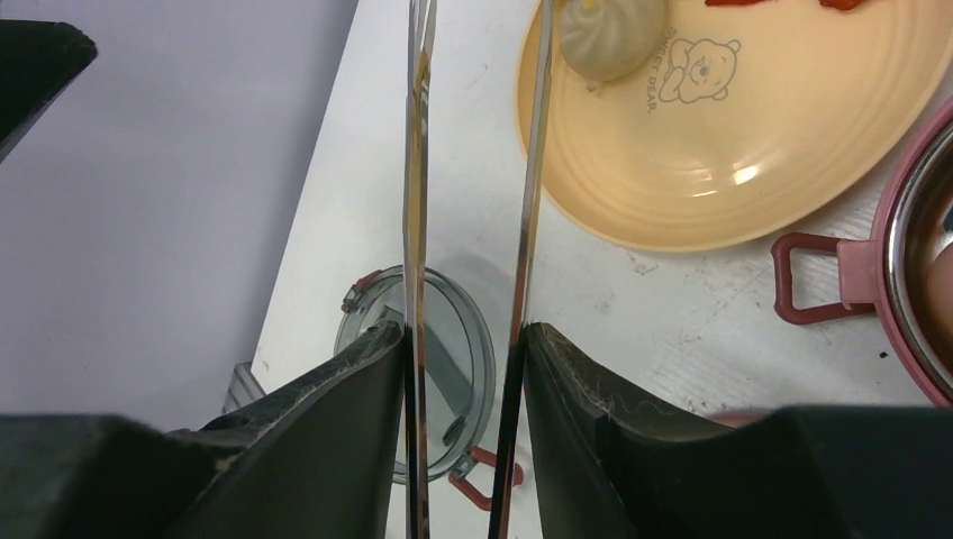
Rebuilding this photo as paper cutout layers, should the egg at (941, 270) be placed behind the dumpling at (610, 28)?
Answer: No.
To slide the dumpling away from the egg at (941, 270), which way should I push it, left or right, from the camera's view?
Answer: Left.
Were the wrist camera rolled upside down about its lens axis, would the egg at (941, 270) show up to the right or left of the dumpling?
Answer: Left.
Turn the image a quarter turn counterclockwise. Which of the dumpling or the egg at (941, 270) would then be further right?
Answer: The egg.
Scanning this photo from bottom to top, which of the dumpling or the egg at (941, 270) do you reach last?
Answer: The dumpling.
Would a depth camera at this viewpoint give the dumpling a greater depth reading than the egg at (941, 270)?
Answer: Yes.
